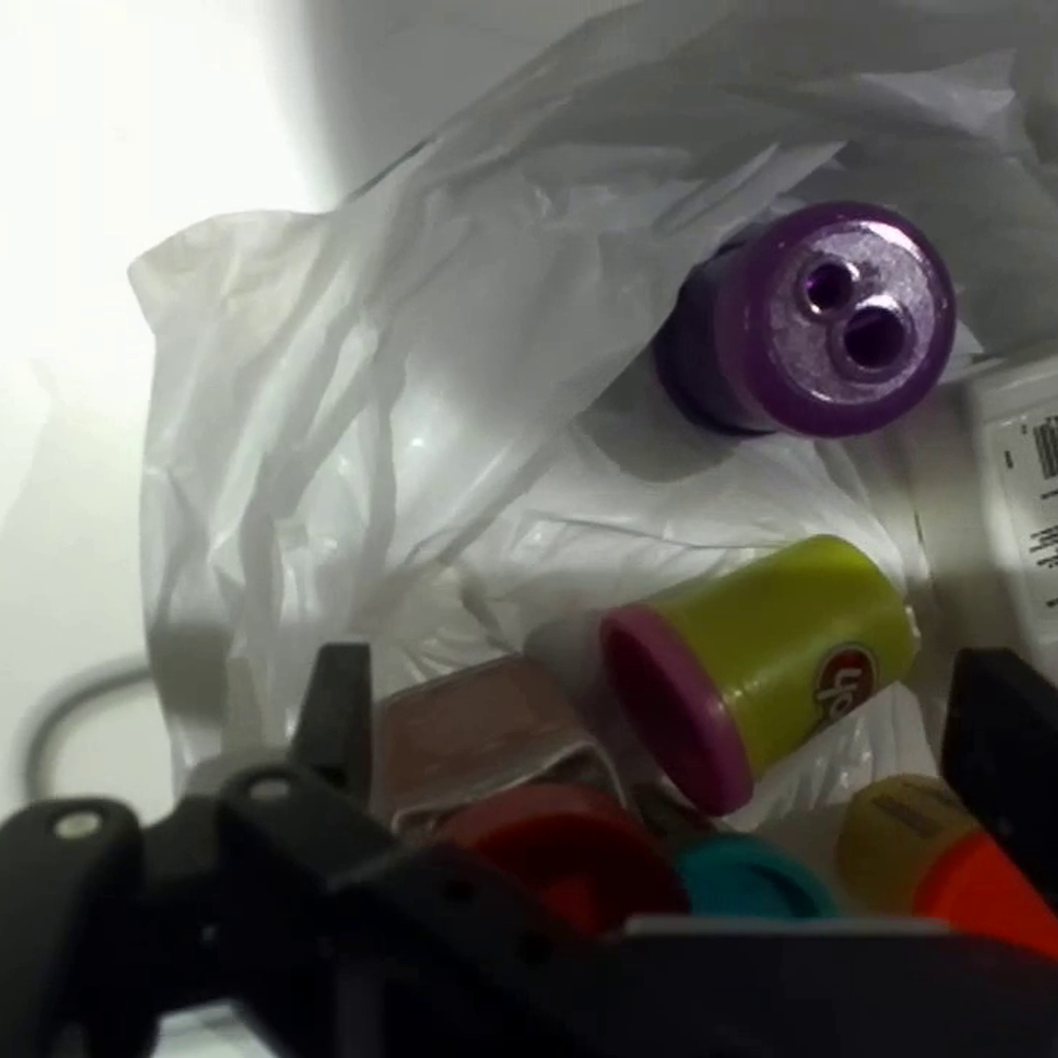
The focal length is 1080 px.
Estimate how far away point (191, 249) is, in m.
0.18
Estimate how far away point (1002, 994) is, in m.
0.09
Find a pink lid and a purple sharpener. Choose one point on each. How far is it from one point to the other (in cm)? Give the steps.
Pink lid: pixel (667, 692), depth ~ 22.7 cm
Purple sharpener: pixel (804, 340), depth ~ 20.4 cm
Gap in the image plane ~ 7.3 cm
Depth gap = 22.7 - 20.4 = 2.3 cm
Distance = sqrt(gap in the image plane**2 + depth gap**2) = sqrt(7.3**2 + 2.3**2) = 7.7 cm
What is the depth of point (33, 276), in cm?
24.6
